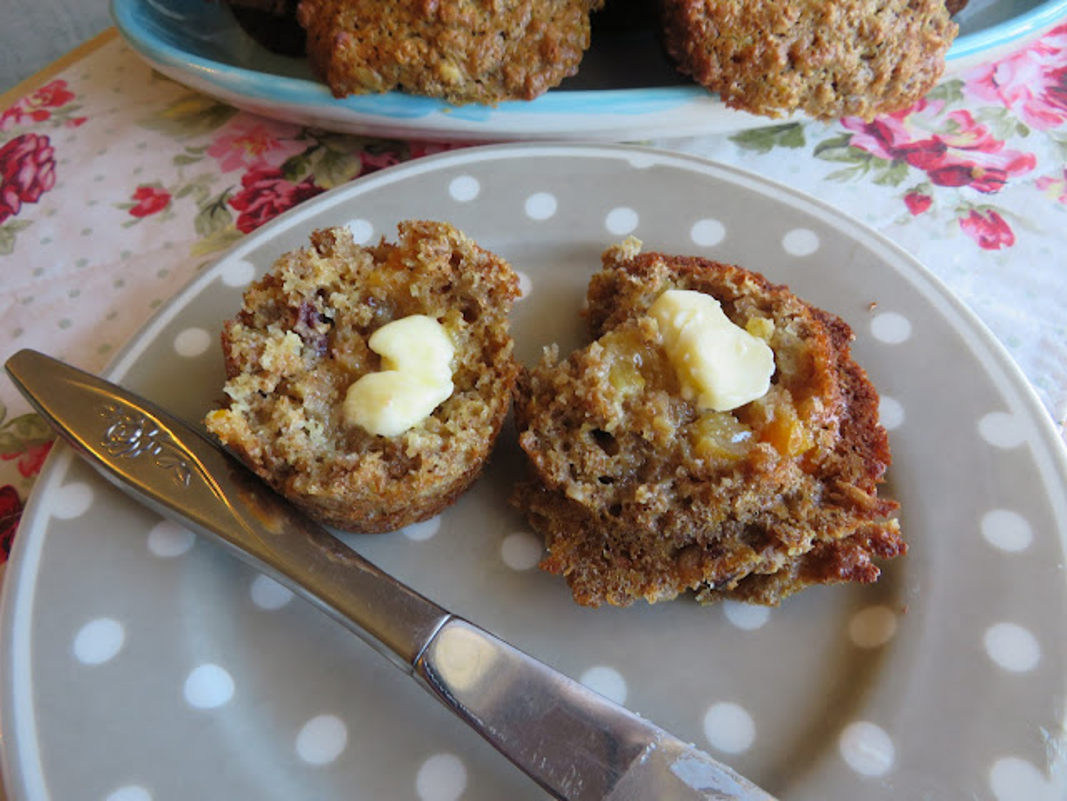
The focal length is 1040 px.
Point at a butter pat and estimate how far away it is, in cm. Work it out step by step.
Pixel: (711, 351)
Endpoints: (661, 296), (754, 399)
Size in pixels = sqrt((754 - 661)^2 + (399 - 296)^2) = 139 px
Physical size ≈ 2.5 cm
Distance from the camera = focal length * physical size / size in pixels = 1040 * 2.5 / 139 = 18.7 cm
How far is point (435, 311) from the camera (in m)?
0.196
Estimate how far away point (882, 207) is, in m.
0.248
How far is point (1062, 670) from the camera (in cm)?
17.2
